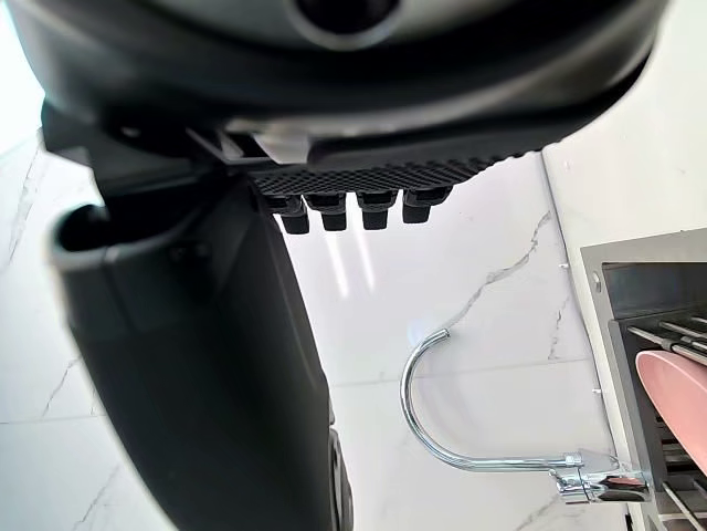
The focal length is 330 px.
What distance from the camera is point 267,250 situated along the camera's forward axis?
0.198ft

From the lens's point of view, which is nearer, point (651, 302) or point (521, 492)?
point (651, 302)

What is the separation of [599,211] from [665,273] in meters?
0.096

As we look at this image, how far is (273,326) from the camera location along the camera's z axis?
0.059 metres

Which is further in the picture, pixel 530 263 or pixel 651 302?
pixel 530 263

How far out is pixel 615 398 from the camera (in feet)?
1.612

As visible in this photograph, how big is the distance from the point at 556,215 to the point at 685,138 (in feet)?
1.120

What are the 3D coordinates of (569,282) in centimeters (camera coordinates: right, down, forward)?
(34.0, 1.7, 54.3)

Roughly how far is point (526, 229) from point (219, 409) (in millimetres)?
597

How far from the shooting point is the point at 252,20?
3.7 centimetres

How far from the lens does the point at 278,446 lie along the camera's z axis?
0.058 metres

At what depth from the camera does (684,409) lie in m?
0.339

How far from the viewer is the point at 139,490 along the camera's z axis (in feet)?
2.592

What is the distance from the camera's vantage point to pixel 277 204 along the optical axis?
0.105 meters

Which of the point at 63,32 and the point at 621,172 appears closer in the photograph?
the point at 63,32

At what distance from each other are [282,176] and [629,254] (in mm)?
401

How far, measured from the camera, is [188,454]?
0.165 feet

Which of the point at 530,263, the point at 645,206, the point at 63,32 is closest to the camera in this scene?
the point at 63,32

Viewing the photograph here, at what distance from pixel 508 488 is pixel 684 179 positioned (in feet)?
1.860

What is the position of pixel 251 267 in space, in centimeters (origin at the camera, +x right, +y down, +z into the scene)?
(-1.8, -0.1, 5.6)

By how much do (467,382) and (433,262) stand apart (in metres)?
0.222

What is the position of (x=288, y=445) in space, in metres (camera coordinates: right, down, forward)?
(-0.013, 0.031, 0.060)

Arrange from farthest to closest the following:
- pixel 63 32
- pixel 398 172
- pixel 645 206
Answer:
pixel 645 206, pixel 398 172, pixel 63 32
